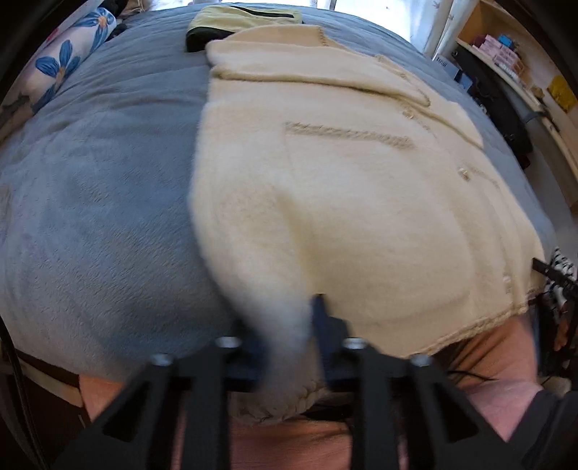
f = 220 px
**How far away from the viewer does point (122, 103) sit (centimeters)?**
About 19.4 centimeters from the camera.

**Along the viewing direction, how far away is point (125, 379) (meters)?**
0.087 meters or so.

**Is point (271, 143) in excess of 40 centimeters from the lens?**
no

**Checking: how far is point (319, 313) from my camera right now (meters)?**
0.101 meters, roughly.

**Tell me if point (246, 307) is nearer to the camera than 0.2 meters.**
yes

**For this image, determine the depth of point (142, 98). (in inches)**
7.9 inches or so.

